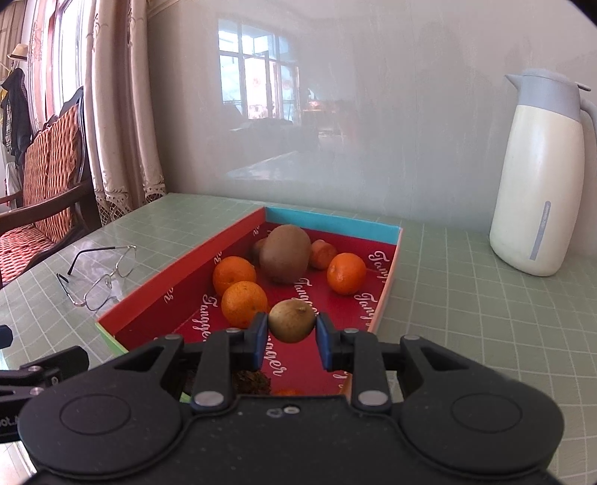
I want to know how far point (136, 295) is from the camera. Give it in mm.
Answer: About 188mm
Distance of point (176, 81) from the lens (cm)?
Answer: About 53.9cm
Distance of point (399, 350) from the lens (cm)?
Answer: About 8.6cm
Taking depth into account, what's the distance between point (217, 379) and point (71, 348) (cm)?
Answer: About 11.7cm
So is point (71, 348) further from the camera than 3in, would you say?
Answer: Yes
